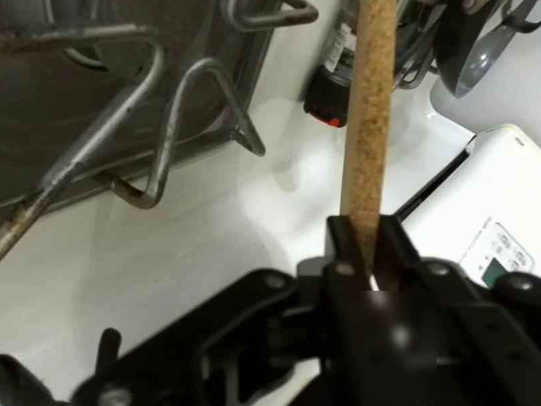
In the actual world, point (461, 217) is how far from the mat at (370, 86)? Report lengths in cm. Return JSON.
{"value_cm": 35.2}

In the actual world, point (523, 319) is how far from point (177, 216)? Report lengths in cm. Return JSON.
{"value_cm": 28.0}

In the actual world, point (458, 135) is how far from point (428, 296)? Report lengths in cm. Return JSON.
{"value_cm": 63.0}

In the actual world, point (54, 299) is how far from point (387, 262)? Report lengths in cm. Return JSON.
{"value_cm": 21.3}

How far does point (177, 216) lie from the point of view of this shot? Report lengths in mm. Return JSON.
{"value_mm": 363}

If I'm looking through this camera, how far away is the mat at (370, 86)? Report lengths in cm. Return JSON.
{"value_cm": 14.3}

